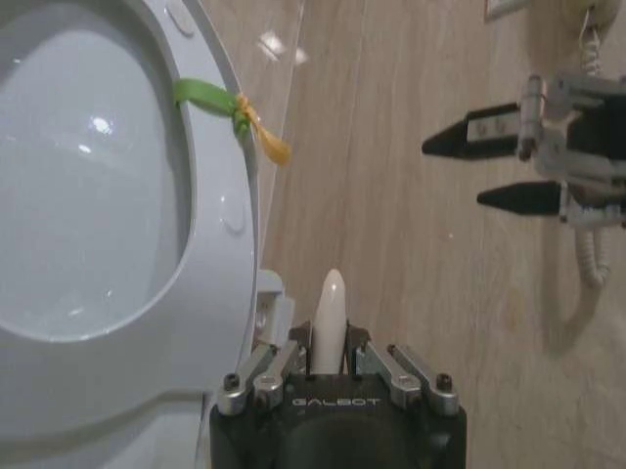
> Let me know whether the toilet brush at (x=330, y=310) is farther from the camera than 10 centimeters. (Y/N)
Y
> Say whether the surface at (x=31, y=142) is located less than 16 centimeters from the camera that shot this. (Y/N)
N
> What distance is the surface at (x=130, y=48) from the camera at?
approximately 39.3 centimeters
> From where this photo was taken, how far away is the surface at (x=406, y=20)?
approximately 73.5 centimeters
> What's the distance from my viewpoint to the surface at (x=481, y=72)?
approximately 58.1 centimeters
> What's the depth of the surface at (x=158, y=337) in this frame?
approximately 31.3 centimeters
